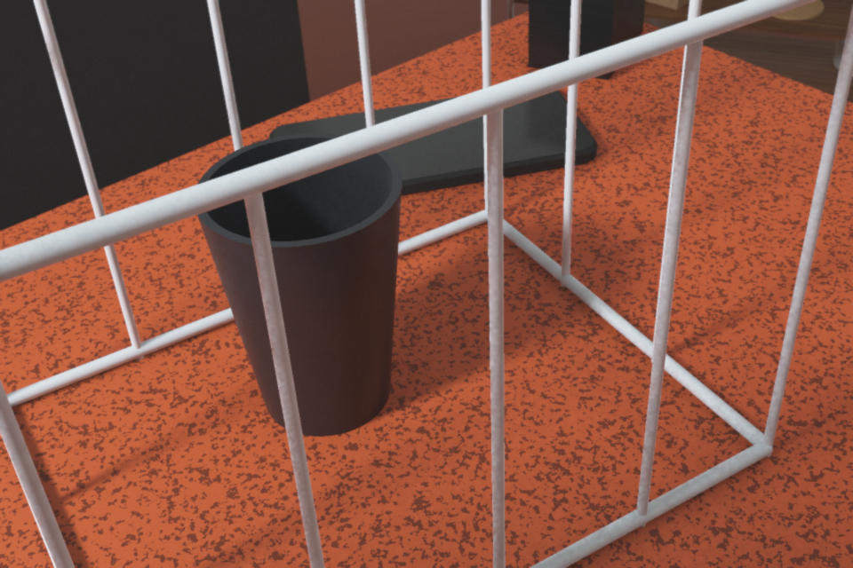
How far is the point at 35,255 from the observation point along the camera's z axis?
0.612 ft

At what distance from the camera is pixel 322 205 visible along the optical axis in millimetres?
391

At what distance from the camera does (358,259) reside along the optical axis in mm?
339

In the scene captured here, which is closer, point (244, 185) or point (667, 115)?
point (244, 185)

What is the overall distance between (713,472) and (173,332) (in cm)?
21.3

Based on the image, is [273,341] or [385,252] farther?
[385,252]

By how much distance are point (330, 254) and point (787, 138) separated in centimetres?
29.9

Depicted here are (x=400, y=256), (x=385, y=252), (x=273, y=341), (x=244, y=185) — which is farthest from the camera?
(x=400, y=256)

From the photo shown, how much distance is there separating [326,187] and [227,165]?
0.037 metres

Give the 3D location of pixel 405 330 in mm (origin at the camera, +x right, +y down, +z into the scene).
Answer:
(-8, 19, 435)

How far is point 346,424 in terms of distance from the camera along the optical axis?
15.28 inches

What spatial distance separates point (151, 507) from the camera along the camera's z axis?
1.207 ft

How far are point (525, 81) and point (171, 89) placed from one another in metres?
0.762

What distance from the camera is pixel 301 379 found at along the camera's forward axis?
0.369 m

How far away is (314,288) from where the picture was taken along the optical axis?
13.34 inches

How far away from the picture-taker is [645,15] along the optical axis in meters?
1.638

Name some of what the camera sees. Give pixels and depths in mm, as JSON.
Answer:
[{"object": "cup", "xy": [317, 280], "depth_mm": 337}]

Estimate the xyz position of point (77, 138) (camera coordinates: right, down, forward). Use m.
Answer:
(-0.118, -0.049, 0.366)
